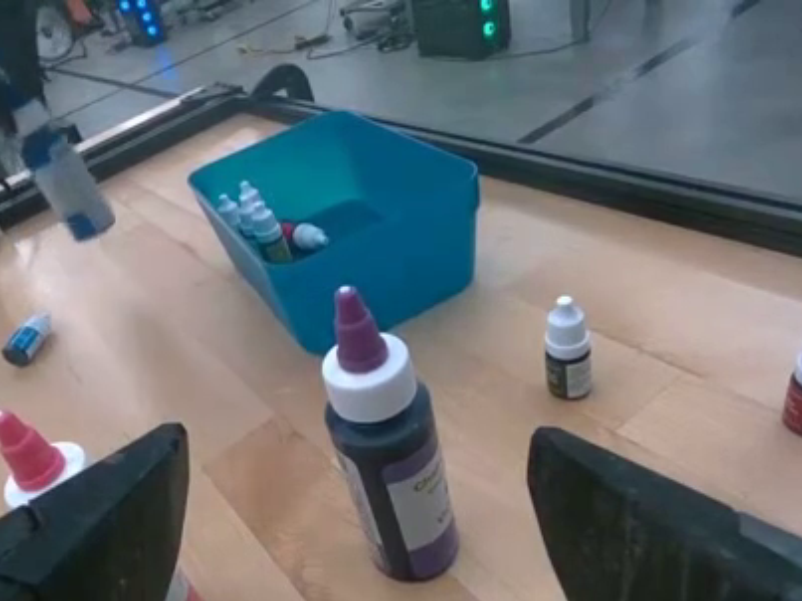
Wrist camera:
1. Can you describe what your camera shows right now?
I'm looking down at a light wooden work surface with a dark frame along its edge, and my two dark gripper fingers reach in from the bottom. Several small dropper-style bottles and larger squeeze bottles are on the surface, and a blue-green bin holds more small bottles. Beyond the table there is a grey floor with cables and some equipment with glowing lights.
2. Hey, how wide's the purple bottle at (385, 478)?
3.2 centimetres
3. I want to know how far the purple bottle at (385, 478) is from the camera.
20.2 centimetres
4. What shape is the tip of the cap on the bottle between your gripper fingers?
It is a tapered cone that narrows toward the top.
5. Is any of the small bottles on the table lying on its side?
Yes, a small bottle on the left side of the table is lying on its side.
